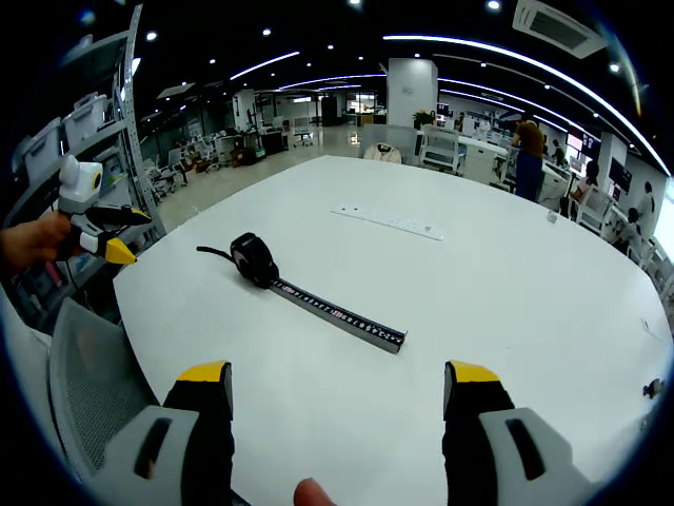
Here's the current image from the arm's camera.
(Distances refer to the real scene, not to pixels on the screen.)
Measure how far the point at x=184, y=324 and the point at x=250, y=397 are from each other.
about 18.9 cm
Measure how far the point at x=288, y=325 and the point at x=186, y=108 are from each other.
about 673.2 cm
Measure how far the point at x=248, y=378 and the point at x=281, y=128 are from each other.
about 576.1 cm
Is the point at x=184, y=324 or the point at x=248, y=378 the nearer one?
the point at x=248, y=378
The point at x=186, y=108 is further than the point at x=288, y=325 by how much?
about 350.0 cm
